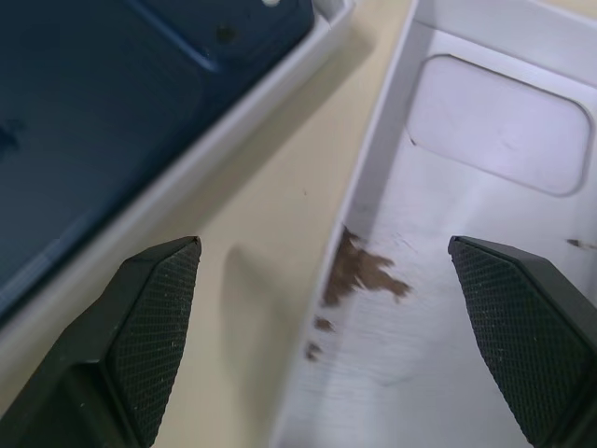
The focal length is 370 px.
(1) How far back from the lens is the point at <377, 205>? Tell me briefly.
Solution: It's 13.1 cm away.
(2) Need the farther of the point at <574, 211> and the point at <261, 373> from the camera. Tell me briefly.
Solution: Farther: the point at <574, 211>
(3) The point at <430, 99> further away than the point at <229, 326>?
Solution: Yes
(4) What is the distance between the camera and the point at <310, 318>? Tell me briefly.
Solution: It's about 11.9 cm away.
